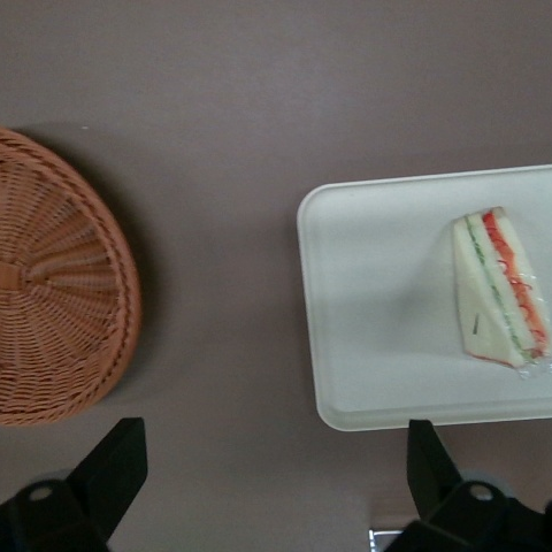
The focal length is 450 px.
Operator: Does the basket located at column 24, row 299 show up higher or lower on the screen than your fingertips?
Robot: Higher.
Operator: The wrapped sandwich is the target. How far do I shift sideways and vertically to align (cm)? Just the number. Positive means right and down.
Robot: [+17.2, -1.3]
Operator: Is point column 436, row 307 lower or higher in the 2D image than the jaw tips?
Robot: Higher.
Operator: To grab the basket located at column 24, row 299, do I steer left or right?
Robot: left
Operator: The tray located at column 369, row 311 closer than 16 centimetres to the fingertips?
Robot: No.
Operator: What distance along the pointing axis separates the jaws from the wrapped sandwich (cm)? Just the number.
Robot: 21.3
